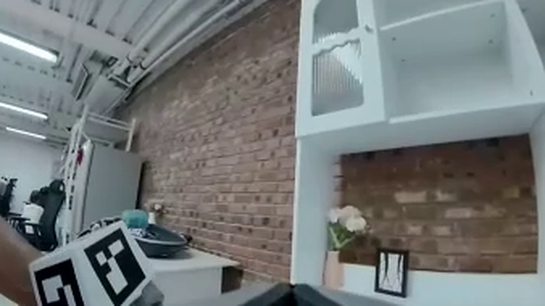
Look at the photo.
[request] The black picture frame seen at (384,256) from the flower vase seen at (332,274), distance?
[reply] It comes to 20.6 centimeters.
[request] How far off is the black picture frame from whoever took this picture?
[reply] Approximately 77.3 centimeters.
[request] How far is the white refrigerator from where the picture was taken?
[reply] Approximately 201.5 centimeters.
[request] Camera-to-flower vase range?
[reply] Roughly 84.9 centimeters.
